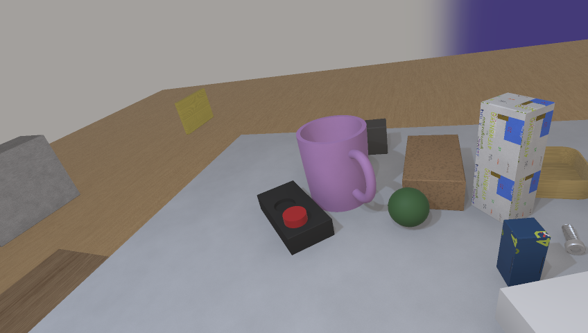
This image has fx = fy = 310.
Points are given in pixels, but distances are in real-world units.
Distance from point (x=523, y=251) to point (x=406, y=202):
9.8 cm
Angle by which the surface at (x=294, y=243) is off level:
90 deg
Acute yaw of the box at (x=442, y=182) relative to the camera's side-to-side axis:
70 deg
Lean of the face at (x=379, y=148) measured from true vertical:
0 deg
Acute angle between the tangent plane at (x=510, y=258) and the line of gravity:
1 deg
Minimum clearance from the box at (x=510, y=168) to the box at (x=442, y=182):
0.8 cm
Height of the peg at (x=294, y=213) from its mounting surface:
0.9 cm
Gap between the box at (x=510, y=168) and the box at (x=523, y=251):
4.8 cm
